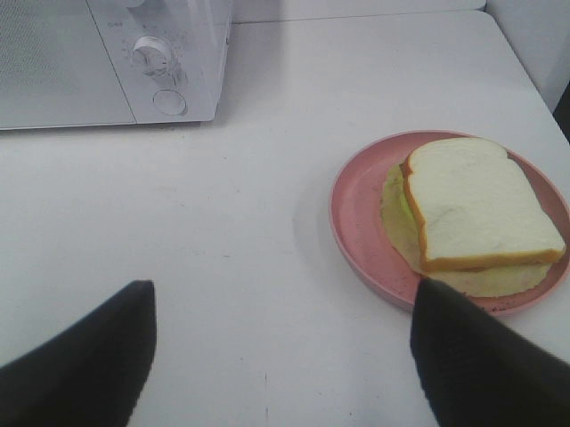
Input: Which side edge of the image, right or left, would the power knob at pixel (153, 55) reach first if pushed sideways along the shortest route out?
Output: left
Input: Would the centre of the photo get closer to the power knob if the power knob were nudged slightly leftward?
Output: no
